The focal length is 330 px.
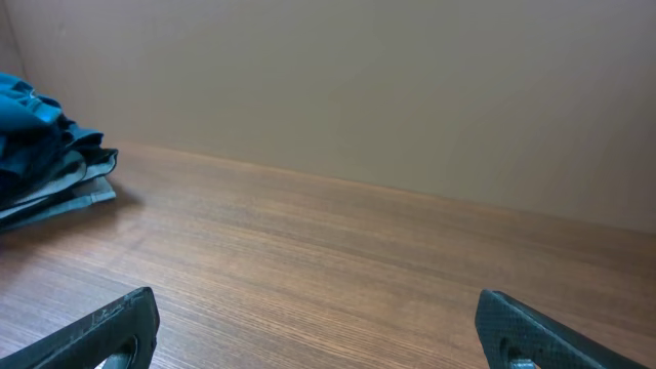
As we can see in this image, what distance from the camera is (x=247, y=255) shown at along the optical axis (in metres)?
0.420

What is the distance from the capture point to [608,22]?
429 mm

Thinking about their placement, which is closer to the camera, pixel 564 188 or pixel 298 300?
pixel 298 300

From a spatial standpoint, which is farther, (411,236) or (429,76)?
(429,76)

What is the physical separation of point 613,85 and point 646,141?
0.096m

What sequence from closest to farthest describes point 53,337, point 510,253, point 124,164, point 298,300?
point 53,337, point 298,300, point 510,253, point 124,164

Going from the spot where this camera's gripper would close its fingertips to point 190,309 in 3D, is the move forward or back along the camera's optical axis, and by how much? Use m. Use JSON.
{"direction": "forward", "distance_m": 0.241}

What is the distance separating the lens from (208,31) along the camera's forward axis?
621 mm

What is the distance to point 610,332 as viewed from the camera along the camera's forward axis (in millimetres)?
331

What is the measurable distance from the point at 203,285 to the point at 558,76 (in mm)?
548

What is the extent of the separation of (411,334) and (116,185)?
1.785 ft

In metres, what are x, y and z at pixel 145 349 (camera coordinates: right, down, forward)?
(-0.048, 0.044, 0.088)

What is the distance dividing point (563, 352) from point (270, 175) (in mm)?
609

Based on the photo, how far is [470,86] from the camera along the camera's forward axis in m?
0.513

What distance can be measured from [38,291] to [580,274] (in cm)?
62.6

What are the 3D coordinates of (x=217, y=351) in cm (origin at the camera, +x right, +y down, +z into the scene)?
(-9.5, 14.9, 29.4)

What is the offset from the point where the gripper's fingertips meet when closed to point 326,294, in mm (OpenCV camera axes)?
(2, 87, 268)

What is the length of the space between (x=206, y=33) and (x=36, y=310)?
1.670ft

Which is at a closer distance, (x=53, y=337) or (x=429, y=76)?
(x=53, y=337)

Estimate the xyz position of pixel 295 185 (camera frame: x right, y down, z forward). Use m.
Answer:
(-0.054, 0.003, 0.616)

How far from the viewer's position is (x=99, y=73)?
751 millimetres

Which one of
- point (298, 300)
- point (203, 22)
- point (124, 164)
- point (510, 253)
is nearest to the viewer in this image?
point (298, 300)

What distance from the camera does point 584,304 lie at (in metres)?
0.364

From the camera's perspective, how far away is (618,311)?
358 millimetres

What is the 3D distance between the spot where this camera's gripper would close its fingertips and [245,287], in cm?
29.8

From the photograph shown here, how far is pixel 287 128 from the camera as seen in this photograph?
2.130ft

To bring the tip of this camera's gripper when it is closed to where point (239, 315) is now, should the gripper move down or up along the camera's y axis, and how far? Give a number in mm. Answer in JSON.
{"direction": "down", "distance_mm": 97}
